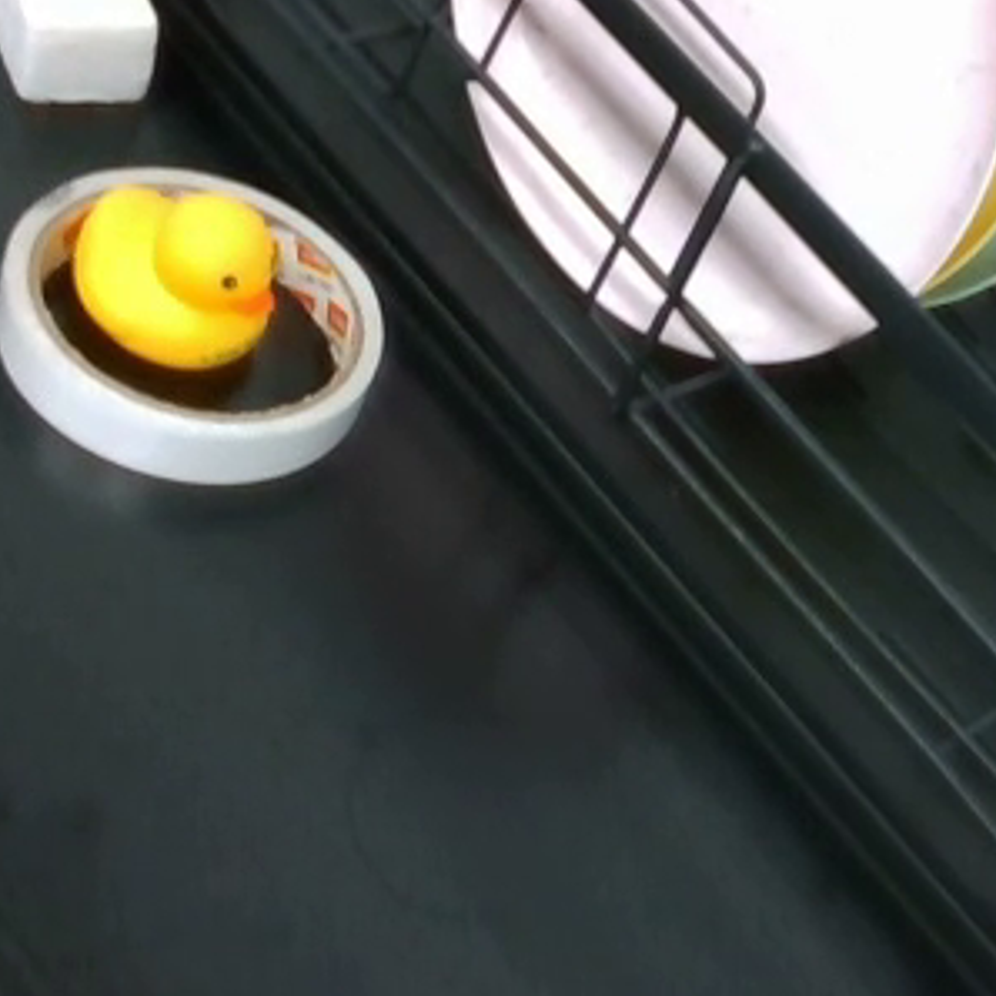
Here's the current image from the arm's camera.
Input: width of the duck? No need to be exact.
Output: 2 inches
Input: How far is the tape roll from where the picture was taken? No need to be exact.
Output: 19 inches
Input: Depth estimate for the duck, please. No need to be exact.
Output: 20 inches
